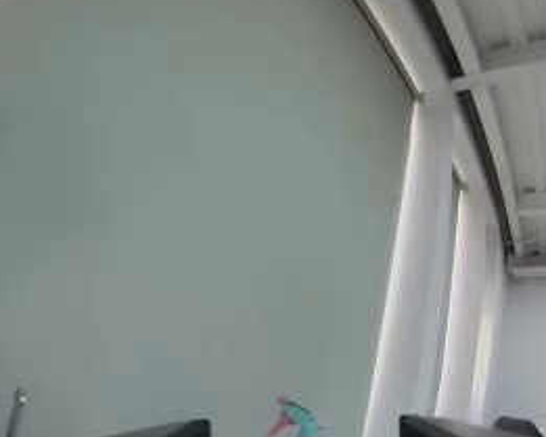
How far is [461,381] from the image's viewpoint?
5.662 ft

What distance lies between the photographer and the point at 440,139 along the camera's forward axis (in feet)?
5.090

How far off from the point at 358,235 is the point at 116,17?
964 mm

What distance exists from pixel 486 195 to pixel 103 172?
283.2 cm

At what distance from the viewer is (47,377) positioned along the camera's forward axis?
411 mm

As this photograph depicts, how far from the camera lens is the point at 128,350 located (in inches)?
20.32

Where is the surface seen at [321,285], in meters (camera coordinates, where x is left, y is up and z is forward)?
(-0.147, -0.204, 0.942)

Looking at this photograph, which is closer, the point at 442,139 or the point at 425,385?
the point at 425,385

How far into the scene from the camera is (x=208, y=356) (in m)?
0.630

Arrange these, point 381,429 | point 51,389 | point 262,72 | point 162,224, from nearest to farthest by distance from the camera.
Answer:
1. point 51,389
2. point 162,224
3. point 262,72
4. point 381,429

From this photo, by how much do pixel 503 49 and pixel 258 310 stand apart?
2.062m

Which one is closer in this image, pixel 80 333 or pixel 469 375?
pixel 80 333

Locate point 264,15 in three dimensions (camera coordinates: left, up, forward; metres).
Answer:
(0.034, 0.611, 0.893)

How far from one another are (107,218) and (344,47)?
1132mm

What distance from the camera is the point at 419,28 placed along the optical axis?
4.632ft

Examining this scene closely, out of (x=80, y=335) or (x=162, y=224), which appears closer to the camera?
(x=80, y=335)

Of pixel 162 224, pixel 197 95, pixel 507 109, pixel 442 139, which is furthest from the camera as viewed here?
pixel 507 109

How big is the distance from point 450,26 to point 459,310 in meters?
1.833

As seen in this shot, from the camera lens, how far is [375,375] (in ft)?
3.740

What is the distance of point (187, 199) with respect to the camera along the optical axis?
0.653 m

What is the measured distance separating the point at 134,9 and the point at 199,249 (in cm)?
53.1

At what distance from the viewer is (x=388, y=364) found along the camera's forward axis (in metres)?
1.155

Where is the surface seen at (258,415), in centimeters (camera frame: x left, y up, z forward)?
(4.5, -49.2, 69.8)
